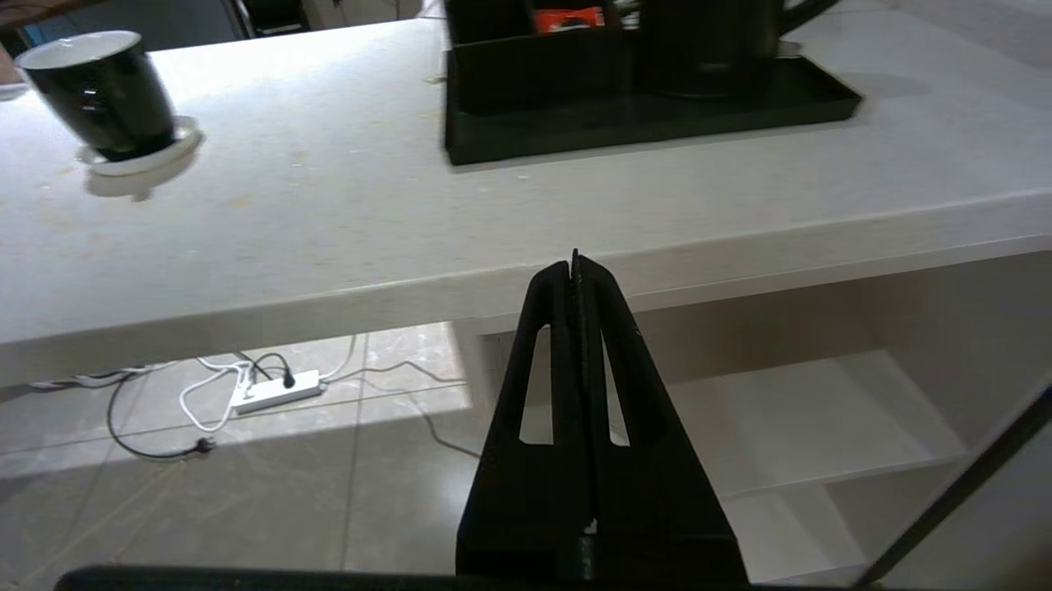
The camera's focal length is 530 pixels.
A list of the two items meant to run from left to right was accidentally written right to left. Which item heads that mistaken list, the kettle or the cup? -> The kettle
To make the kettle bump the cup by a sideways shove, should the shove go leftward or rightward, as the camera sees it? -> Leftward
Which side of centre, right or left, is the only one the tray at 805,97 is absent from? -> Left
